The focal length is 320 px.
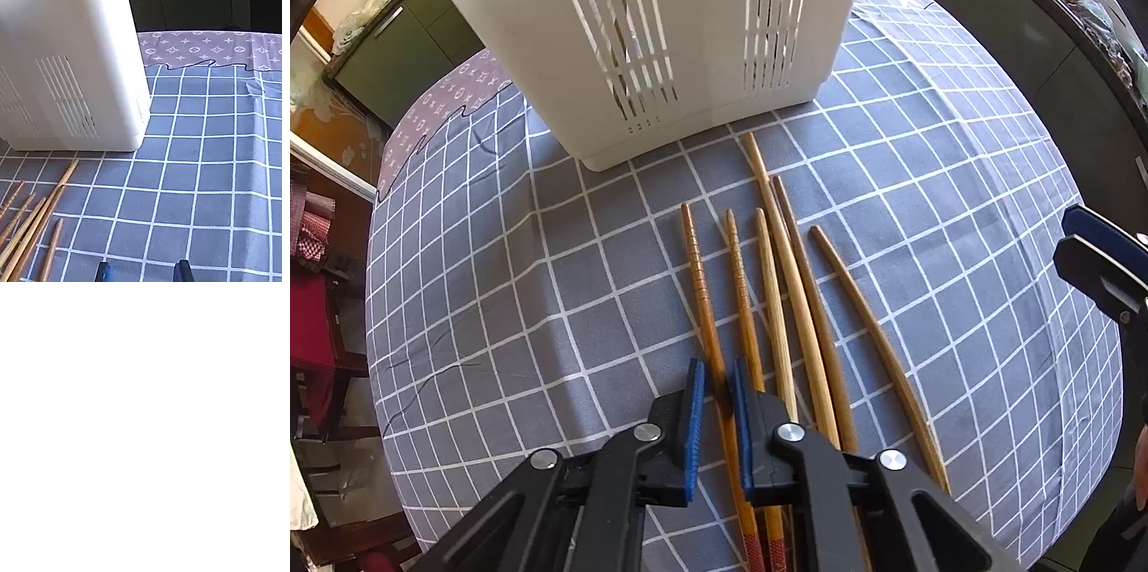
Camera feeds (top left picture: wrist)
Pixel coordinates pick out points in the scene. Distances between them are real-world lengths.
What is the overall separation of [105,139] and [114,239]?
8.1 cm

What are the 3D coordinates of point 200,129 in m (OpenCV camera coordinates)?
(0.049, -0.010, 0.259)

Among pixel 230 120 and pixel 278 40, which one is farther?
pixel 278 40

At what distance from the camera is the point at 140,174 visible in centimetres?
23.7

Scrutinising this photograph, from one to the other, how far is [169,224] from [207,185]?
0.132 ft

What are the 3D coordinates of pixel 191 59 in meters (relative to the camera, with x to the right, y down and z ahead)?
(0.055, -0.092, 0.343)

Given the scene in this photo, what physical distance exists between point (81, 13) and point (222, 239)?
0.158 m

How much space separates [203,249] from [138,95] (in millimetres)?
118

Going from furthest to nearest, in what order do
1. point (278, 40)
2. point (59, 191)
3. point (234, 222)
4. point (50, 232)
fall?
point (278, 40)
point (59, 191)
point (50, 232)
point (234, 222)

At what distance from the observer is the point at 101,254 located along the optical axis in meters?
0.194

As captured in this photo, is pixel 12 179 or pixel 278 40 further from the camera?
pixel 278 40

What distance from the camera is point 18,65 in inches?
8.08

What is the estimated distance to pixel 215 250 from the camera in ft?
0.593

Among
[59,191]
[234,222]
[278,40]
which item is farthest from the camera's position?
[278,40]

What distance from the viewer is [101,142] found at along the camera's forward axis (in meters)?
0.252

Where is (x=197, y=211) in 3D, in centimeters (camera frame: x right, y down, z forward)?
(3.8, 4.6, 20.4)

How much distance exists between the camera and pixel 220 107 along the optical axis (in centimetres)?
27.4

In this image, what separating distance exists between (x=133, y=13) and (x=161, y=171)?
5.413 feet

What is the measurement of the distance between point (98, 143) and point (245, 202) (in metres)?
0.122

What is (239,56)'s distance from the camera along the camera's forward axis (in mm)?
331

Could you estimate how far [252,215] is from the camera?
0.632 feet

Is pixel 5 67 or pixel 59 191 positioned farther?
pixel 59 191

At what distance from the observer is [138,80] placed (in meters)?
0.233
